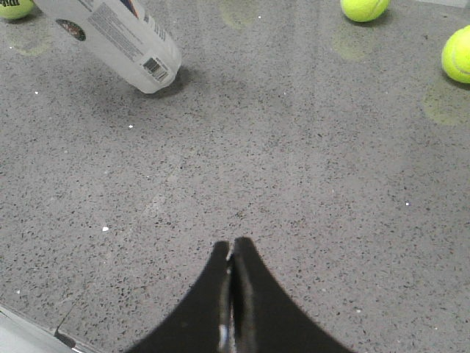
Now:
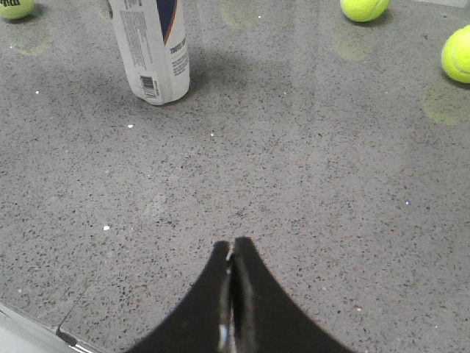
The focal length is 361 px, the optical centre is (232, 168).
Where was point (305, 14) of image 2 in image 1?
[305, 14]
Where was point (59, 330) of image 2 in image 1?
[58, 332]
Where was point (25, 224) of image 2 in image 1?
[24, 225]
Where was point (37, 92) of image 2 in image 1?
[36, 92]
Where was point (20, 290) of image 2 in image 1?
[18, 292]
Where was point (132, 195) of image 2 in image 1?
[131, 196]
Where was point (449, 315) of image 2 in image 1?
[449, 317]
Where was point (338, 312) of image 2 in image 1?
[338, 313]
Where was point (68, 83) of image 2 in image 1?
[68, 83]
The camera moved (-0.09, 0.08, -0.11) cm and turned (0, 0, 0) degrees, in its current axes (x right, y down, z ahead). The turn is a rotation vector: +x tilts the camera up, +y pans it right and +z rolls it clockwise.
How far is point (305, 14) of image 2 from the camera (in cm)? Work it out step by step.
Same point in image 1: (305, 14)
Lens distortion: small
Corrected for the turn = (305, 14) rotated by (0, 0, 0) degrees = (305, 14)
Disparity in x = 305 - 305 = 0 px, too small to triangulate
Depth: about 57.1 cm
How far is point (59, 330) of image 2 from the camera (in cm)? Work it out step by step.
Same point in image 1: (58, 332)
Lens distortion: small
Corrected for the turn = (58, 332) rotated by (0, 0, 0) degrees = (58, 332)
Disparity in y = 332 - 330 = 2 px, too small to triangulate
Depth: about 27.0 cm
